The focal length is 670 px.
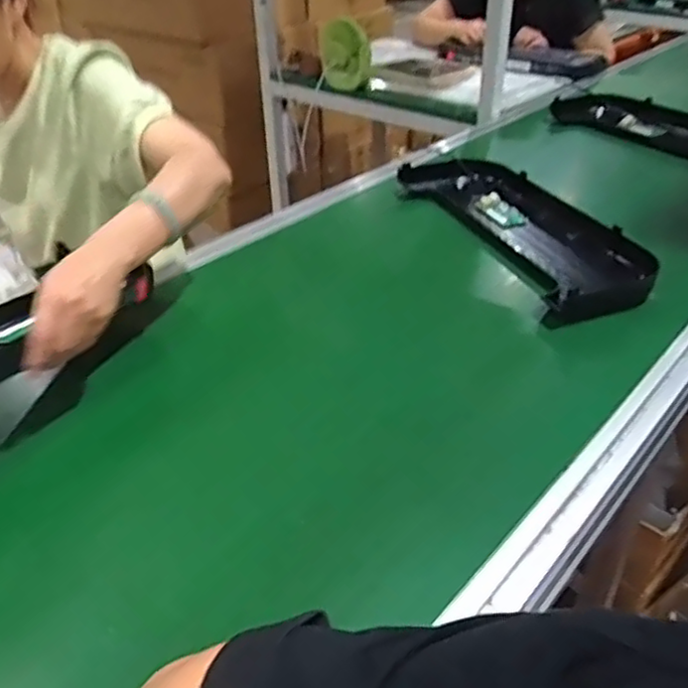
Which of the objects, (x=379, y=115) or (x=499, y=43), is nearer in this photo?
(x=499, y=43)

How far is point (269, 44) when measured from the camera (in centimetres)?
195.9

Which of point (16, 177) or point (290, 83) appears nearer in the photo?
point (16, 177)

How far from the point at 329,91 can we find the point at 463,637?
1802 millimetres

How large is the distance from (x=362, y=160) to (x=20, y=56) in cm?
202.5

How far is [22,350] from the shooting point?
0.63 metres

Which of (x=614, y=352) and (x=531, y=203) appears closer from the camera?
(x=614, y=352)

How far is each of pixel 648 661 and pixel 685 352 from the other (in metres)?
0.70

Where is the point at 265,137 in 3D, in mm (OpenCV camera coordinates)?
(-244, -644, 2101)

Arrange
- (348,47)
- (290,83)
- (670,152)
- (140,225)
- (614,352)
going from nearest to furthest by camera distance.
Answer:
(140,225) < (614,352) < (670,152) < (348,47) < (290,83)

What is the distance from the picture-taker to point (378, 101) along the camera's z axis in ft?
6.00

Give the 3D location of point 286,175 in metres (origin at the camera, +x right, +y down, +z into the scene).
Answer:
(-0.187, -0.550, 2.194)

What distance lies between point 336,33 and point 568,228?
1059 millimetres

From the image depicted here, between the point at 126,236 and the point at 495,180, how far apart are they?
0.70m

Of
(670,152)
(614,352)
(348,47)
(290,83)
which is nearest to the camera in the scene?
(614,352)

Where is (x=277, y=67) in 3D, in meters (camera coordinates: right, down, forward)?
(-0.190, -0.794, 1.932)

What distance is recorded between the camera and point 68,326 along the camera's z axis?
64.9 cm

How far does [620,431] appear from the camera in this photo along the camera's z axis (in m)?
0.69

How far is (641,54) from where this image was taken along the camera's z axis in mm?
2249

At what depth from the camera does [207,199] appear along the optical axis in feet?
2.64

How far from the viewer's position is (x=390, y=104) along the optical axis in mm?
1815

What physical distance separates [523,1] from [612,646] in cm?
233.4

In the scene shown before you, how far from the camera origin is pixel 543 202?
1089 millimetres
